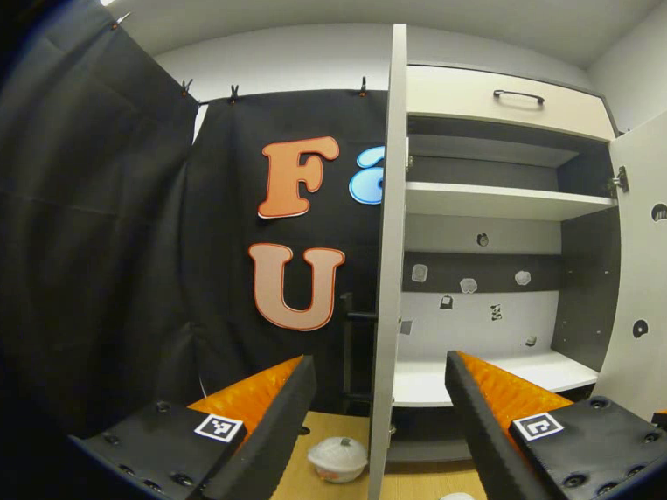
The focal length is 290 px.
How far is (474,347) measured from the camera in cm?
68.3

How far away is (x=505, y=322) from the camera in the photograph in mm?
658

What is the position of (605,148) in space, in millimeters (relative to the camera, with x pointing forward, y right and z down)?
(380, 636, -266)

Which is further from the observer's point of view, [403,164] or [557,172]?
[557,172]

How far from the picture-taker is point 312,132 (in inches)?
35.11

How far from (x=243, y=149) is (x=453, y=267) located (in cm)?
84.1

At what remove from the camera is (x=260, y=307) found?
2.972ft

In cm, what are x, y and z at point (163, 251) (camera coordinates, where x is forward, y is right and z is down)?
(82.5, -57.9, 1.8)

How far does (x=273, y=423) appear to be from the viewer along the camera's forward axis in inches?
3.37

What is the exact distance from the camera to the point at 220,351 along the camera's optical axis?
87.2 centimetres

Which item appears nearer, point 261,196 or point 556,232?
point 556,232

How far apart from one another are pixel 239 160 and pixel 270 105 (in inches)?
10.94

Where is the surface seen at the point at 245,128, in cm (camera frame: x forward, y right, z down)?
(93.6, -35.5, -50.6)

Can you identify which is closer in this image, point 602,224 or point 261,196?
point 602,224

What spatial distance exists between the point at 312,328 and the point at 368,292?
0.757 ft

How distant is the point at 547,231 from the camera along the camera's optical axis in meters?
0.615

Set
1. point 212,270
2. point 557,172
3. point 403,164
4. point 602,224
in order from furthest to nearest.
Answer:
point 212,270 > point 557,172 > point 602,224 > point 403,164

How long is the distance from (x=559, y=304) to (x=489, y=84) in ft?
2.340

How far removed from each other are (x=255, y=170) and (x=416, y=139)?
57.2 cm

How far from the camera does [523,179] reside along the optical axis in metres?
0.643

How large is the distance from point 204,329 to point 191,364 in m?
0.170

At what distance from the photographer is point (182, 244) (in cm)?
88.8

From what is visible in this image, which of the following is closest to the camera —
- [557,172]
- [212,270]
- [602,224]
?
[602,224]
